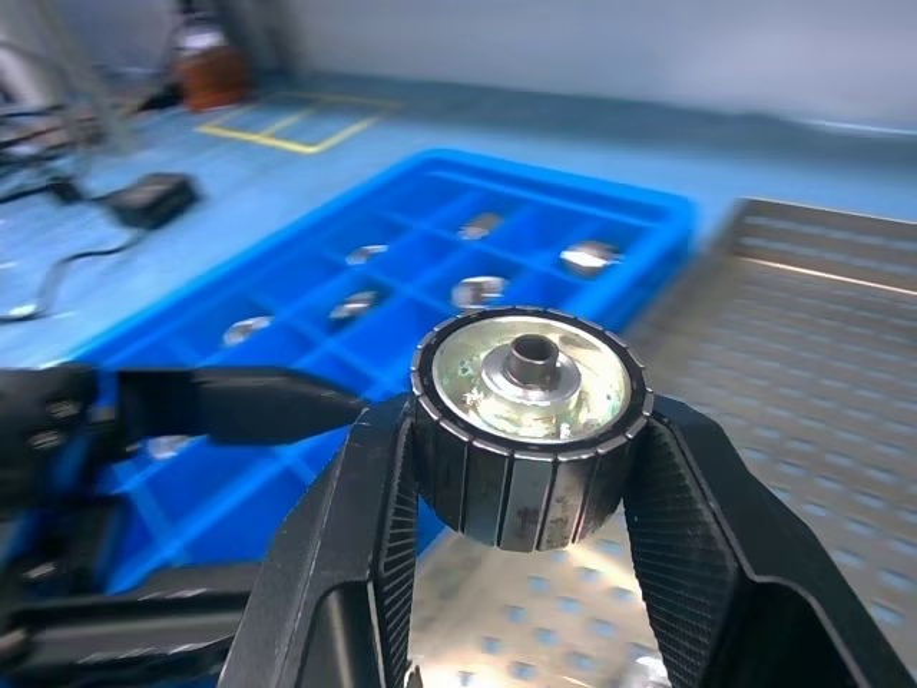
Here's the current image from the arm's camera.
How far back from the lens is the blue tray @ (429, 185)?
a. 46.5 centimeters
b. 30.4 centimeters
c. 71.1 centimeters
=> a.
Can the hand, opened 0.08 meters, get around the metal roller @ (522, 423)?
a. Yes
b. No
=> a.
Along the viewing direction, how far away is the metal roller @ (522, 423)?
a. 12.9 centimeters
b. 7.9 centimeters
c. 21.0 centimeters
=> b.
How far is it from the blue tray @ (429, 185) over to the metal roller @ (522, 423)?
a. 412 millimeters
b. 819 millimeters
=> a.
